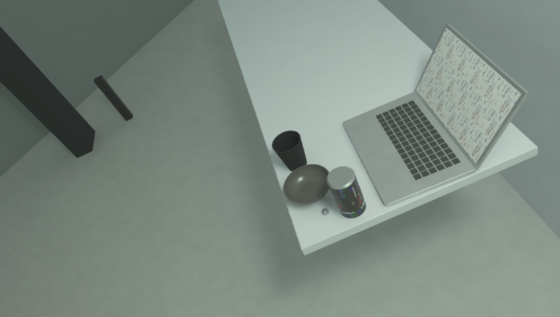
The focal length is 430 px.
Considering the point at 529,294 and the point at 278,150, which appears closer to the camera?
the point at 278,150

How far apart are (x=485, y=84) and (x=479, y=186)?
0.900 metres

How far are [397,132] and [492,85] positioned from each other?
10.52 inches

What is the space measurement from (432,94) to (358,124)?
0.211 metres

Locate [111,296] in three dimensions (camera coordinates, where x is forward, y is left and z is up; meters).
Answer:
(2.047, 0.799, -0.655)

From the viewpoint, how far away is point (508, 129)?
1.036 metres

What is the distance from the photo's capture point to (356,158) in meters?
1.147

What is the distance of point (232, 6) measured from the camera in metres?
2.095

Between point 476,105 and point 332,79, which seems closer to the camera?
point 476,105

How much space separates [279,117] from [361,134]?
12.11 inches

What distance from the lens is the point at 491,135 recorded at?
938 millimetres

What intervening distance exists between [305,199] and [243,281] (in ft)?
2.861

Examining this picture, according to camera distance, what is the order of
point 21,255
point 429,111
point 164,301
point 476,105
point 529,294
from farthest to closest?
point 21,255 > point 164,301 > point 529,294 > point 429,111 > point 476,105

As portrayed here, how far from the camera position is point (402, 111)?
118.6 centimetres

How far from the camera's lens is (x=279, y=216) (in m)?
2.013

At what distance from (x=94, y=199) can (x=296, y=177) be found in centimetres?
188.1

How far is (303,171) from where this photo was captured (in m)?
1.153

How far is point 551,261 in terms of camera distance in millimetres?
1457

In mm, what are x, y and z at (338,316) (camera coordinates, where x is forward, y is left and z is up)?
(1591, -215, -582)

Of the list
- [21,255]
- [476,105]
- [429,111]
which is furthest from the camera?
[21,255]

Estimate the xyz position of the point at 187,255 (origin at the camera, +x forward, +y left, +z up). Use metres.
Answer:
(2.048, 0.436, -0.461)

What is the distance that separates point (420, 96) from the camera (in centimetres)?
119.1

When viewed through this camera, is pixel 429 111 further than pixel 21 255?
No
